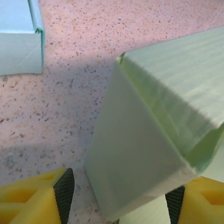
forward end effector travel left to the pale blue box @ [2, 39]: 0.07 m
